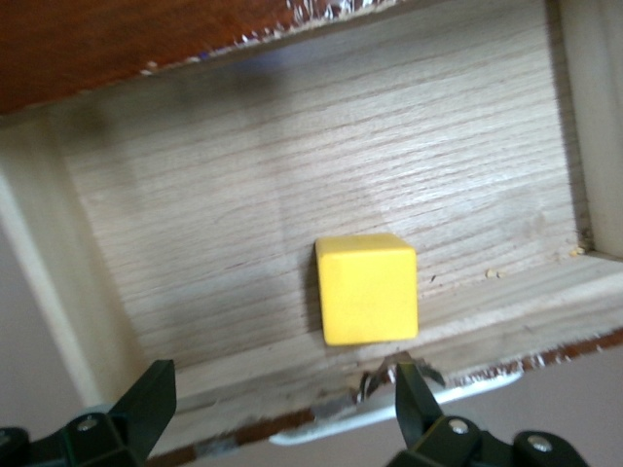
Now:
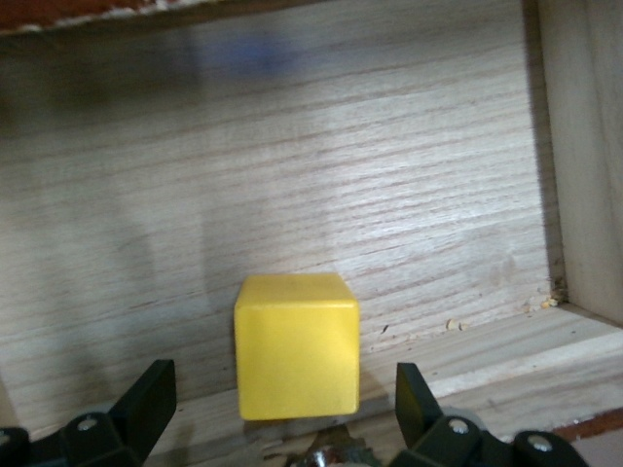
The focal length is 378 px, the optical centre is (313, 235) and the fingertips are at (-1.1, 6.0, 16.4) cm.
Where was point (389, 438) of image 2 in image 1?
[443, 356]
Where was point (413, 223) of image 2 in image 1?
[453, 187]
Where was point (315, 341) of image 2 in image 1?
[382, 281]
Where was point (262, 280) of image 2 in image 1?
[331, 240]
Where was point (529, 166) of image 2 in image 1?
[554, 133]
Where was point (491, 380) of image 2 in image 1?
[525, 312]
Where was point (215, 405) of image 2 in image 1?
[297, 343]
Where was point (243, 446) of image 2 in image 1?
[326, 368]
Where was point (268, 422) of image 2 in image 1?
[346, 348]
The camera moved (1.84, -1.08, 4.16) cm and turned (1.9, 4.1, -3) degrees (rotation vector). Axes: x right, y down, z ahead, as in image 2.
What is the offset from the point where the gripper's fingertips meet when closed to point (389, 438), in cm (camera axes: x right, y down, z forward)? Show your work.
Same point in image 1: (443, 356)
Lens distortion: small
Corrected for the turn = (443, 356) rotated by (-1.9, -4.1, 3) degrees = (408, 373)
Parallax in y = 373 - 438 = -65 px
Pixels from centre = 373 - 235 = 138 px
Depth = (focal length * move down - pixels from centre * move ahead) / parallax = (378 * (-1.08) - 138 * 4.16) / (-65) = (-408.24 - 574.08) / (-65) = -982.32 / (-65) = 15.1 cm
Right of the camera = (x - centre x) * depth / focal length = (389 - 313) * 15.1 / 378 = 3.0 cm
Down from the camera = (y - centre y) * depth / focal length = (438 - 235) * 15.1 / 378 = 8.1 cm
From the fingertips = (right, down, depth) - fingertips = (3.0, 8.1, 15.1) - (-1.1, 6.0, 16.4) = (4.1, 2.1, -1.3) cm
If I closed now, would that point be between the fingertips? no
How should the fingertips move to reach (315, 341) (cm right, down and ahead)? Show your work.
Same point in image 1: (382, 281)
Lens distortion: small
Corrected for the turn = (382, 281) rotated by (-1.9, -4.1, 3) degrees = (352, 296)
Parallax in y = 296 - 341 = -45 px
Pixels from centre = 296 - 235 = 61 px
Depth = (focal length * move down - pixels from centre * move ahead) / parallax = (378 * (-1.08) - 61 * 4.16) / (-45) = (-408.24 - 253.76) / (-45) = -662 / (-45) = 14.7 cm
Right of the camera = (x - centre x) * depth / focal length = (315 - 313) * 14.7 / 378 = 0.1 cm
Down from the camera = (y - centre y) * depth / focal length = (341 - 235) * 14.7 / 378 = 4.1 cm
From the fingertips = (right, down, depth) - fingertips = (0.1, 4.1, 14.7) - (-1.1, 6.0, 16.4) = (1.2, -1.9, -1.7) cm
If I closed now, would that point be between the fingertips? no
